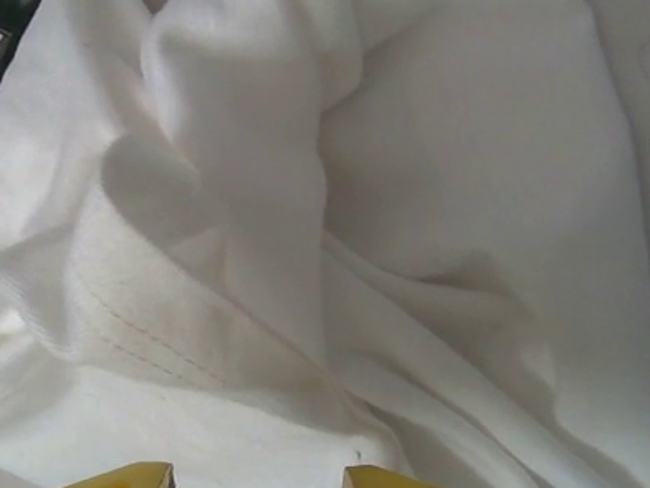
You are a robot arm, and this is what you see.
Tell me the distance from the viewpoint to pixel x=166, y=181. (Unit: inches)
Roughly 4.5 in
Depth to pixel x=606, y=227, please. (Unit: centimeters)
Roughly 13.7 cm
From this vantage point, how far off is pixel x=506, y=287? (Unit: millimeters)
Roughly 147 mm
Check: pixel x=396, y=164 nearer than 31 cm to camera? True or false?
True
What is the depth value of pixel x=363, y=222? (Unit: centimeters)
Roughly 16.6 cm
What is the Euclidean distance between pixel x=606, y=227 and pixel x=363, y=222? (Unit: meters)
Roughly 0.055 m
